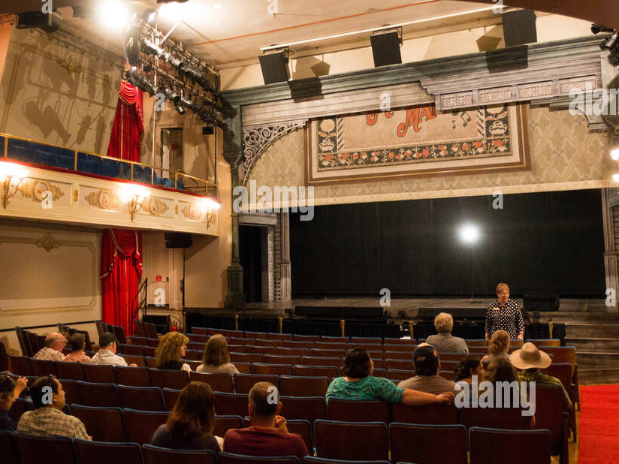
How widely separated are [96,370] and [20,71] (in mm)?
7499

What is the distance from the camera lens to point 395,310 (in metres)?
11.6

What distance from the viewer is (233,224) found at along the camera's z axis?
12.8 metres

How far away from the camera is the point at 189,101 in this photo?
11225mm

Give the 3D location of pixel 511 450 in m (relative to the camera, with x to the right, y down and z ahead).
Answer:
(1.00, 1.09, 2.62)

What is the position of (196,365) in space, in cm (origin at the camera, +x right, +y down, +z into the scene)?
(-133, 157, 590)

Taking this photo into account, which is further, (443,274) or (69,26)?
(443,274)

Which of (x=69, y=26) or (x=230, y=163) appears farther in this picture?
(x=230, y=163)

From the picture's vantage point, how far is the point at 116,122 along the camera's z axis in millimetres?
11707

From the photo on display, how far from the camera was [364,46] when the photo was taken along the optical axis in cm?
1202

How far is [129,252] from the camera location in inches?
460

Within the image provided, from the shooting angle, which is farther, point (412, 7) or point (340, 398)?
point (412, 7)

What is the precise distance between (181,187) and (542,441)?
10.7 m

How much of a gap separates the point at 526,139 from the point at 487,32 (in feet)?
8.13

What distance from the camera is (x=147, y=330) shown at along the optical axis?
9.37 metres

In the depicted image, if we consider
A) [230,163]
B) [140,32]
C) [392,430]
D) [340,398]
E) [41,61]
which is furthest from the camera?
[230,163]

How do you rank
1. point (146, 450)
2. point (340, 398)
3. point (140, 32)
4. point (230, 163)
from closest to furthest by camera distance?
1. point (146, 450)
2. point (340, 398)
3. point (140, 32)
4. point (230, 163)

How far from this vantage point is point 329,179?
38.6ft

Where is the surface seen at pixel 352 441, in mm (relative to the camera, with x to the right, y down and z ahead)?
(228, 1135, 2785)

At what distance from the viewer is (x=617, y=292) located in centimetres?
1123

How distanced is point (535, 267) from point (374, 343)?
8393 mm

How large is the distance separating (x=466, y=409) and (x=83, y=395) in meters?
3.04

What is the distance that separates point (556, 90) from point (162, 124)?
355 inches
